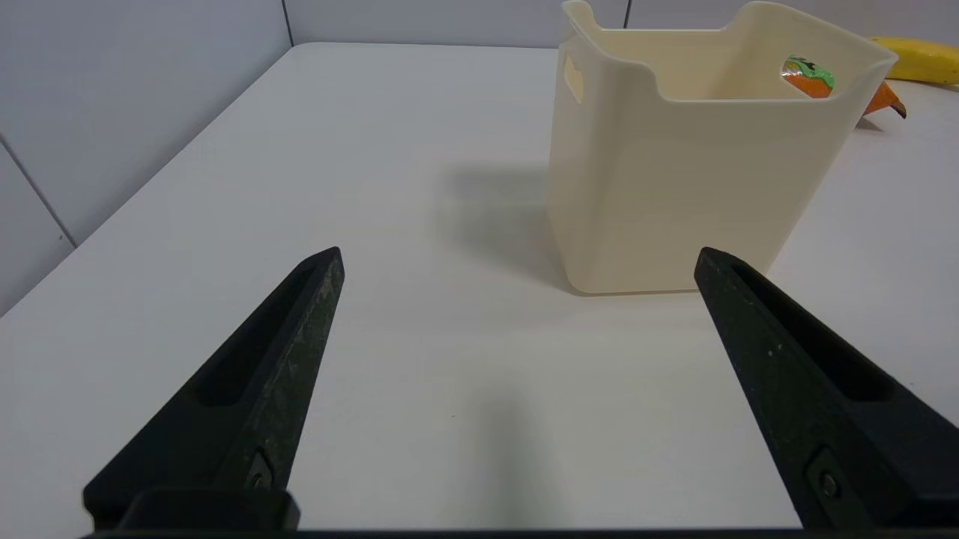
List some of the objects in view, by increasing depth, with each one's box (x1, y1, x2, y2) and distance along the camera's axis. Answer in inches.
- beige plastic bin: [548, 0, 897, 293], 7.9 in
- orange snack bag: [781, 56, 907, 118], 9.1 in
- yellow banana: [871, 37, 959, 85], 19.7 in

